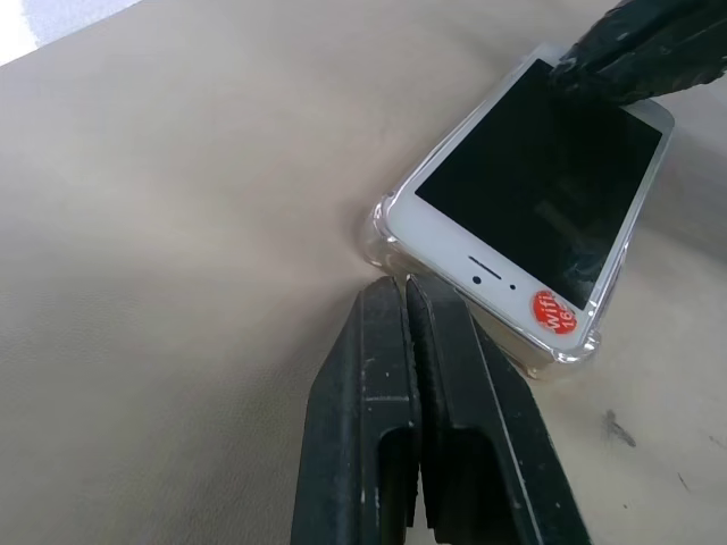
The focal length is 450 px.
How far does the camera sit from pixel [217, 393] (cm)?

9.1 cm or so.

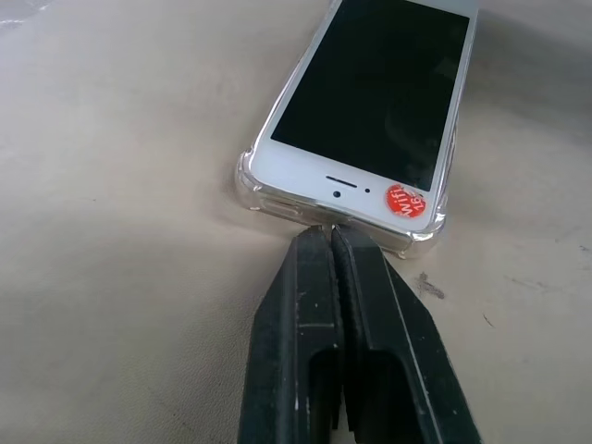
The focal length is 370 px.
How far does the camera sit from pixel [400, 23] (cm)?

14.2 cm or so.

